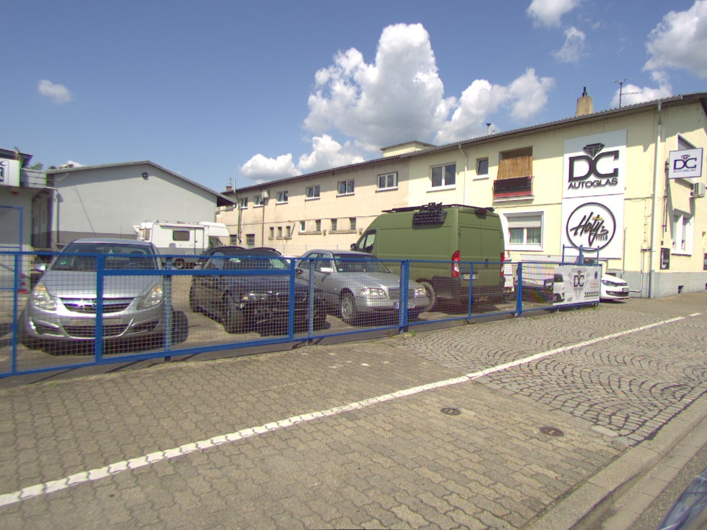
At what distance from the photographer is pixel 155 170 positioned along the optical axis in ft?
105

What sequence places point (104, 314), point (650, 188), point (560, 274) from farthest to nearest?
point (650, 188) > point (560, 274) > point (104, 314)

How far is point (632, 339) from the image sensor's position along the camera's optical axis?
308 inches

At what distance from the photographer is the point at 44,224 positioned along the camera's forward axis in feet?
106

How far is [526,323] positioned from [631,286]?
1094 cm

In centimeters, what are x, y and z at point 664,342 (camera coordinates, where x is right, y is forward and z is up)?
(550, 770, -133)

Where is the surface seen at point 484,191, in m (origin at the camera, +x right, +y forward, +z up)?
(6.78, 22.50, 3.67)

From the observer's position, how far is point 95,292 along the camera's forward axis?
17.9 feet

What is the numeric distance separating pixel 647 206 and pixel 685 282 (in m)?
4.22

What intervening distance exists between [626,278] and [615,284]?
2.85 feet

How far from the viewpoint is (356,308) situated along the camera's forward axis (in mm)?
8407

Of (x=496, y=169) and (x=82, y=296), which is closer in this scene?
(x=82, y=296)

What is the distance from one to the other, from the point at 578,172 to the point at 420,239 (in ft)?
38.7

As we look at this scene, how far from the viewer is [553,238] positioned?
19763 mm

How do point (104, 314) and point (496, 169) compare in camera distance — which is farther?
point (496, 169)

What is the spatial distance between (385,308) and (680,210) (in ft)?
53.7

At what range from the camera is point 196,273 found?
207 inches

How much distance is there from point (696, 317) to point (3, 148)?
7720cm

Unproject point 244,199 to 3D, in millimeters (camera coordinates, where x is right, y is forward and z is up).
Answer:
(-10916, 43920, 6289)

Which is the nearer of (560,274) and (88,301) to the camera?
(88,301)

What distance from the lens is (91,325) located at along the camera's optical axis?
187 inches

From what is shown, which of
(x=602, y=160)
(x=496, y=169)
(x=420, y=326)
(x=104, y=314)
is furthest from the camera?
(x=496, y=169)

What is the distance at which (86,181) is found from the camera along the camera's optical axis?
29305 mm
